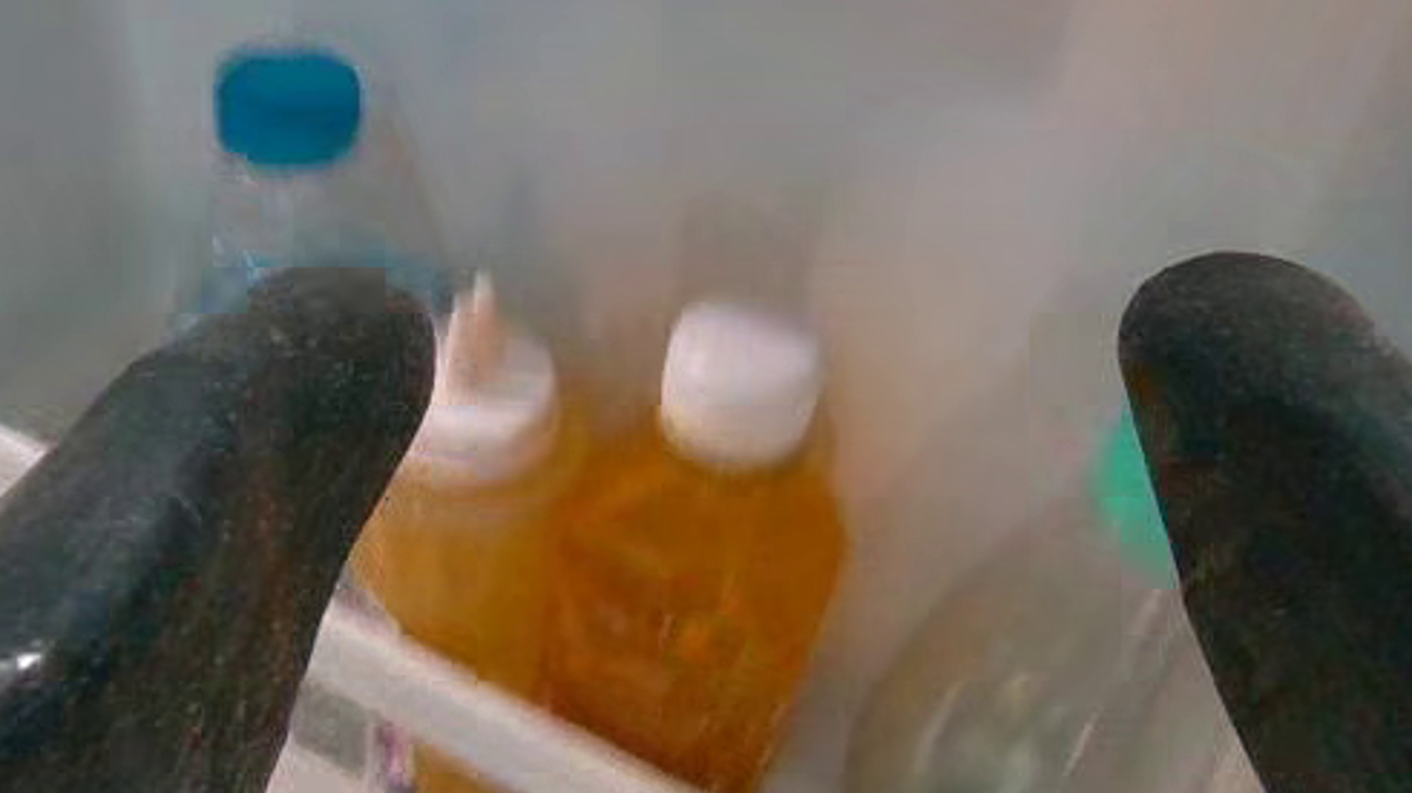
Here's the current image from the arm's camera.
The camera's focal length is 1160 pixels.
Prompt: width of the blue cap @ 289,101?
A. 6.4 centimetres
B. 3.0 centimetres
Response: B.

